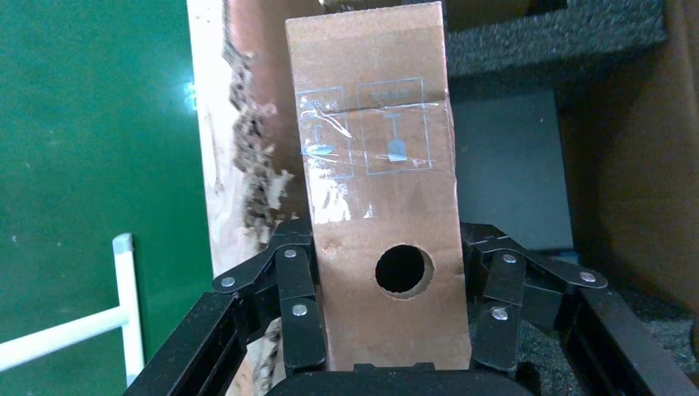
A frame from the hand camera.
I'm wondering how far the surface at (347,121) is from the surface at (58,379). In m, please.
0.63 meters
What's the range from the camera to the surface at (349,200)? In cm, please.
13 centimeters
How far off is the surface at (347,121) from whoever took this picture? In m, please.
0.13 meters
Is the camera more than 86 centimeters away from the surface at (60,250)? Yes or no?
no
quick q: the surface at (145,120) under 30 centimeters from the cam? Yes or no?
no
